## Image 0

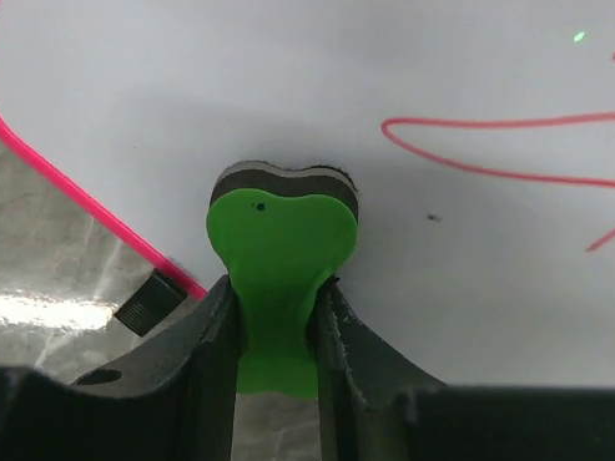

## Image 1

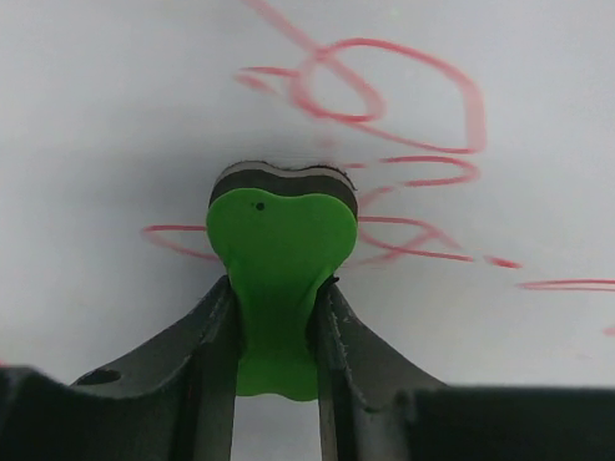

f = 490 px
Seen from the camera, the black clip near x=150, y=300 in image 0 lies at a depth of 184 millimetres.
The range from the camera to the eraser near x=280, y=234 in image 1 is 120 millimetres.
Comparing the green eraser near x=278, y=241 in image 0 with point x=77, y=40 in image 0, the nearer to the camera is the green eraser near x=278, y=241 in image 0.
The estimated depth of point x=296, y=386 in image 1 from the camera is 145 millimetres.
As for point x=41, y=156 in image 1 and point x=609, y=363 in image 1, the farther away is point x=609, y=363 in image 1.
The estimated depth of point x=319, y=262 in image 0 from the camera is 126 millimetres.
